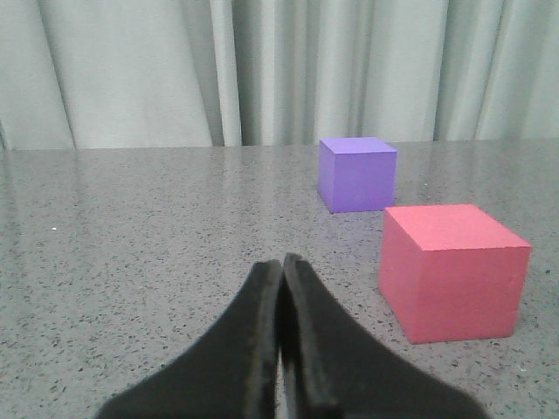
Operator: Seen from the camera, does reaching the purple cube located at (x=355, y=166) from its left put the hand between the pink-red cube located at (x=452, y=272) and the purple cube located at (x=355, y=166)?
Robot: no
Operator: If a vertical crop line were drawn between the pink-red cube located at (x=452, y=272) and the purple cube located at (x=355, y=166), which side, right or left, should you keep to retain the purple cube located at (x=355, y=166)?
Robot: left
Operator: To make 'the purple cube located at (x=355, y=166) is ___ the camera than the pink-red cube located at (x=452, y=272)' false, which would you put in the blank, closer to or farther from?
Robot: closer to
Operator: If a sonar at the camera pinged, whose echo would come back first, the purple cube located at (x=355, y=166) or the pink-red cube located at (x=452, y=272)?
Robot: the pink-red cube
